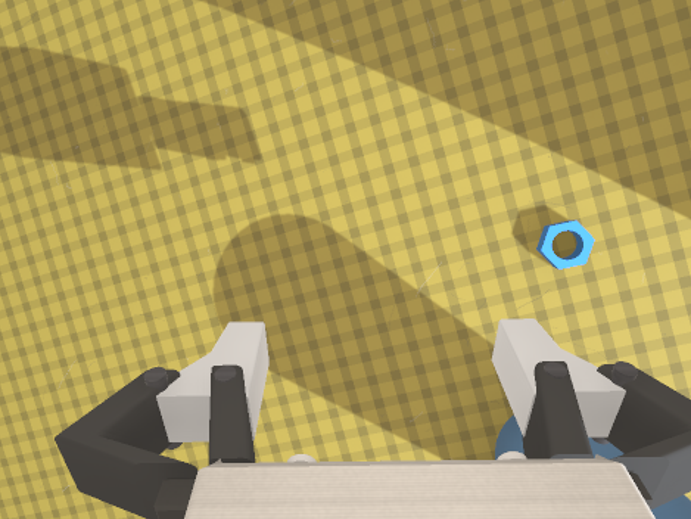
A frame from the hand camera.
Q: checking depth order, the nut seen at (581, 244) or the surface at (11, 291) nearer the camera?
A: the nut seen at (581, 244)
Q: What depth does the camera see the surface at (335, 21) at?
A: 8.8 inches
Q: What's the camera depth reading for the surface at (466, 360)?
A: 8.9 inches
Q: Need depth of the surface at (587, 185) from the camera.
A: 8.3 inches
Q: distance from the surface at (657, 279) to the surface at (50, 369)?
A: 12.6 inches
